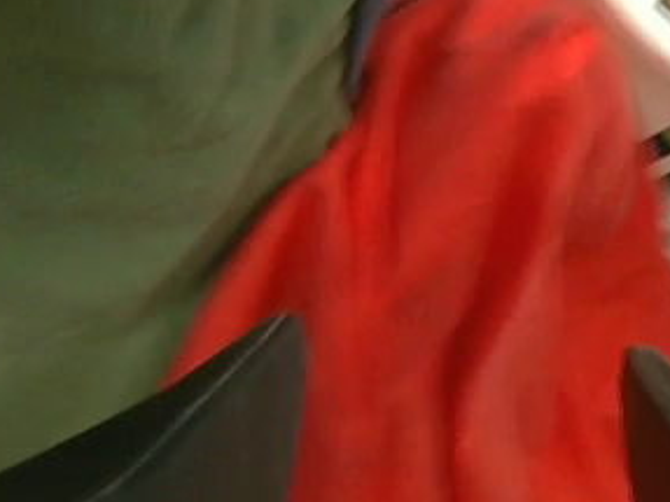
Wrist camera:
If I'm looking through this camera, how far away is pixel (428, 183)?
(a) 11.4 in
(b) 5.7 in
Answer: (a) 11.4 in
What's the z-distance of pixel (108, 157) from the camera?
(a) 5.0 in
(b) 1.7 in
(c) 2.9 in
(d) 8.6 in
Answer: (a) 5.0 in
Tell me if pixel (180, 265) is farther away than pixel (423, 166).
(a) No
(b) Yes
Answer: (a) No
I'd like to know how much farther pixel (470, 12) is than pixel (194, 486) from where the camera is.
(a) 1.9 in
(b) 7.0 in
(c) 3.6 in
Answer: (b) 7.0 in
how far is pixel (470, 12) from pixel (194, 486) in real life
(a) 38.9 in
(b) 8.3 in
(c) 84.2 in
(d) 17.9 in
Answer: (b) 8.3 in
